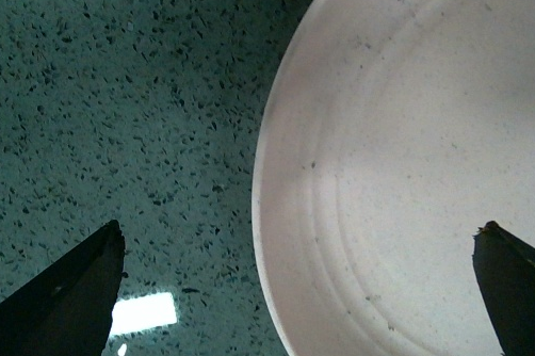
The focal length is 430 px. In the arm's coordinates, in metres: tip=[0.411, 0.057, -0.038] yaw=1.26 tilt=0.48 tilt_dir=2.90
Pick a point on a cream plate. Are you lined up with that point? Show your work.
Cream plate: at (434, 110)
Going straight down, the gripper lands at: (289, 208)
Gap right in the picture: about 0.050 m
Gap up in the picture: about 0.034 m
Picture right, in the arm's axes = (cos(yaw), sin(yaw)) = (cos(1.26), sin(1.26)) = (0.306, 0.952)
Picture up, in the arm's axes = (-sin(yaw), cos(yaw)) = (-0.952, 0.306)
Move = gap right * picture right + gap up * picture up = 0.050 * (0.306, 0.952) + 0.034 * (-0.952, 0.306) = (-0.017, 0.058) m
Goal = tip + move = (0.411, 0.057) + (-0.017, 0.058) = (0.394, 0.115) m
Distance to move = sqrt((-0.017)^2 + 0.058^2) = 0.060 m
Lined up (within 0.02 m)? 0.060 >= 0.02, so no
